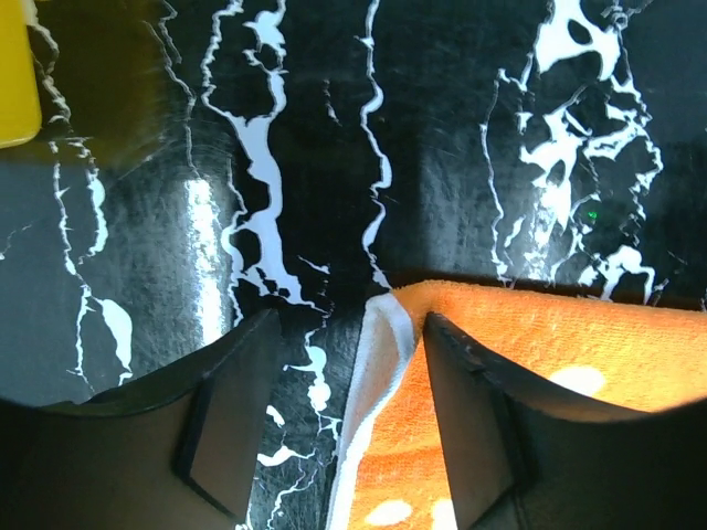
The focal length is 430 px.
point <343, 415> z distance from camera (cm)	16.9
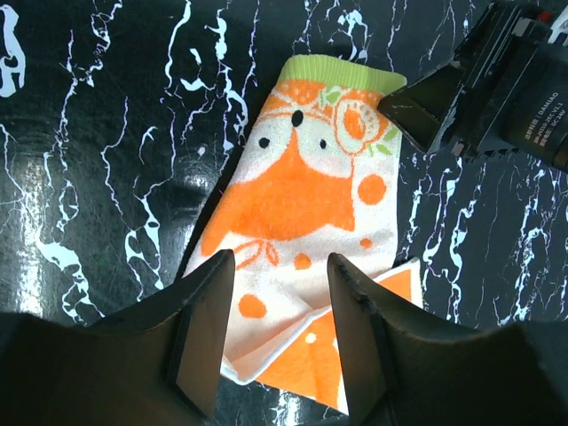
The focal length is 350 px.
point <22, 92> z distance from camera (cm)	21.2
